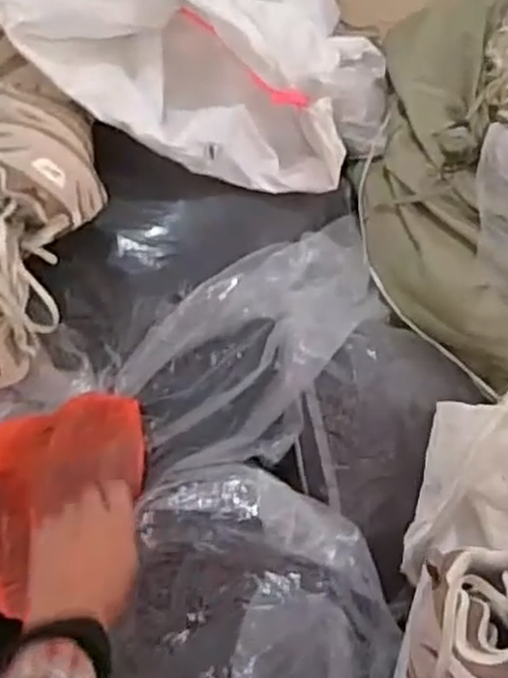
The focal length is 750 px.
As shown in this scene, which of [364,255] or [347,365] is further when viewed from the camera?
[364,255]

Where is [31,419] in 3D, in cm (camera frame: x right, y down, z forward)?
(-24.3, 9.0, 89.7)

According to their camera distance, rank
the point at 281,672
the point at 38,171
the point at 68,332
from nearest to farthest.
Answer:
1. the point at 281,672
2. the point at 38,171
3. the point at 68,332

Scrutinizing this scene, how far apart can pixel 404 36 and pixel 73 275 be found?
0.59m

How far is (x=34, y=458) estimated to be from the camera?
0.86 metres

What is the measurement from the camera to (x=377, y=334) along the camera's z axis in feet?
2.94

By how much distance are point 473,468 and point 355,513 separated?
14.0cm

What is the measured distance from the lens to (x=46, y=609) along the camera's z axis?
58.1 cm

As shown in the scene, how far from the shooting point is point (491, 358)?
0.93 m

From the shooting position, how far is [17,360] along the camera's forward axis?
0.92 meters

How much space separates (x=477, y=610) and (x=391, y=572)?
0.874 feet

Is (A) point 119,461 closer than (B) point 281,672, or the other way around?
(B) point 281,672

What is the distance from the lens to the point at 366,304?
97.1cm

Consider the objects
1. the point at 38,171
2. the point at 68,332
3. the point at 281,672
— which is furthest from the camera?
the point at 68,332

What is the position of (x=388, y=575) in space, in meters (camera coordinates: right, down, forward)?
(0.147, 0.254, 0.798)

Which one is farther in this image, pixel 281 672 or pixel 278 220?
pixel 278 220

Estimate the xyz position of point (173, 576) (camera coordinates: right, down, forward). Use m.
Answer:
(-0.071, 0.223, 0.732)

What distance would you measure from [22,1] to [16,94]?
0.10 m

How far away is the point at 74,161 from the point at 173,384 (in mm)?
277

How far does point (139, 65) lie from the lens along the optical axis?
1.00m

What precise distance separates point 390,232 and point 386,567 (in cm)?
43.5

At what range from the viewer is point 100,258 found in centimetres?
98.7

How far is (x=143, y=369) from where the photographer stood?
937 millimetres
